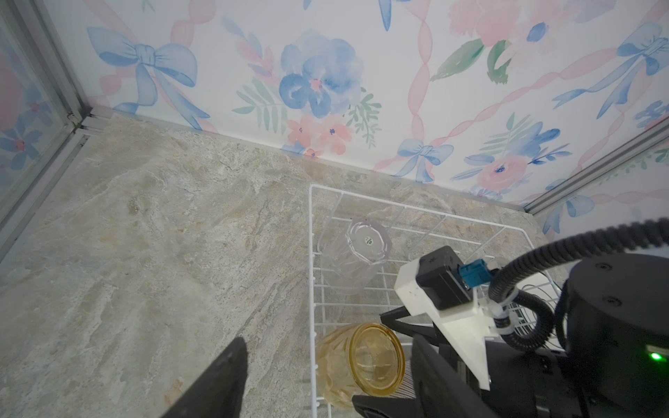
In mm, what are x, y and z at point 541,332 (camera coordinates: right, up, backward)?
(141, -73, -155)

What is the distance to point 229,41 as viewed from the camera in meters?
0.363

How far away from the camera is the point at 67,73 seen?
367 mm

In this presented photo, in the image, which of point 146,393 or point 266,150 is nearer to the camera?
point 146,393

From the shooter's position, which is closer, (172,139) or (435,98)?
(172,139)

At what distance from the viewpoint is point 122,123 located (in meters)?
0.399

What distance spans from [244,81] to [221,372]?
44.3 cm

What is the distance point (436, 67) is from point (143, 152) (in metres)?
0.524

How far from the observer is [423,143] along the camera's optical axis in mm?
555

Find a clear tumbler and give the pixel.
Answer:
(356, 253)

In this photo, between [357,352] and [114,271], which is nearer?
[357,352]

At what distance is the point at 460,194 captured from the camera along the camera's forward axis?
67.0 cm

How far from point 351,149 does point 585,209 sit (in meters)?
0.718

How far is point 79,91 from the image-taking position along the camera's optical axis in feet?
1.285

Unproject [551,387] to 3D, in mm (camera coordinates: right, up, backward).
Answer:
(147, -107, -154)

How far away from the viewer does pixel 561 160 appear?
2.101ft

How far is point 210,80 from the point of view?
40.3 centimetres

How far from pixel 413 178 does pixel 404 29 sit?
1.128ft
